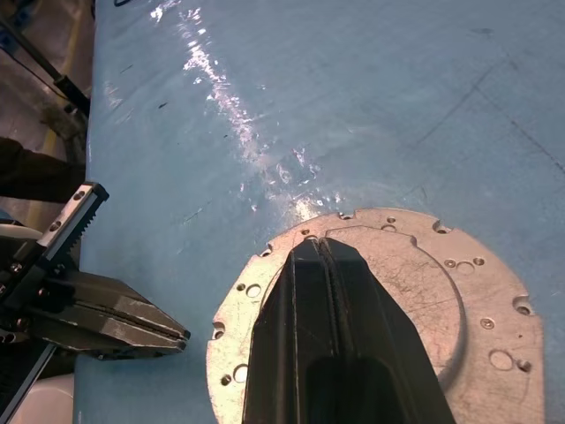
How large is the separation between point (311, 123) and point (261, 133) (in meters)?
0.036

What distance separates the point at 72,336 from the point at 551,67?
0.897 ft

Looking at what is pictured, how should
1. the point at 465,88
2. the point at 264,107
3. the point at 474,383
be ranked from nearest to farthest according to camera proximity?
the point at 474,383 < the point at 465,88 < the point at 264,107

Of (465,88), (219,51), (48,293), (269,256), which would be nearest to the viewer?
(269,256)

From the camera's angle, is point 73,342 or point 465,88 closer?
point 73,342

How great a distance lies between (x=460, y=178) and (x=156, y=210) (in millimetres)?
187

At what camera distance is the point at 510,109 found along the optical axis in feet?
0.599

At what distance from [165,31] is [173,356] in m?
0.411

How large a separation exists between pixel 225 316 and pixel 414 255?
6.6 centimetres

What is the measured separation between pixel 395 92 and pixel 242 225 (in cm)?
12.9

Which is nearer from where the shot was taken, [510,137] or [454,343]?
[454,343]

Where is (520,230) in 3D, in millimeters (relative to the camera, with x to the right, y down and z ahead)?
(103, 7, 147)

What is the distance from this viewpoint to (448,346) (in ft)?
0.304

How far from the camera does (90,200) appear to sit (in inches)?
7.17

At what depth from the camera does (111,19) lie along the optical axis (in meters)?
0.560

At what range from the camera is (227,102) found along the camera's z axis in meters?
0.289

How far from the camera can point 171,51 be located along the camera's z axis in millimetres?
393

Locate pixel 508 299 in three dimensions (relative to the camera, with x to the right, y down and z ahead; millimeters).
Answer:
(67, 25, 101)

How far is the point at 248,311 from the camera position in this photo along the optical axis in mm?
118

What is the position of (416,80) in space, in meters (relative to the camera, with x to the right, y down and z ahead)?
(0.089, -0.085, 0.221)

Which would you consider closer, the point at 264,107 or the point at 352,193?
the point at 352,193

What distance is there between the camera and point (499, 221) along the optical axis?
0.152m

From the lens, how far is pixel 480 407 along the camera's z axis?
0.088 meters
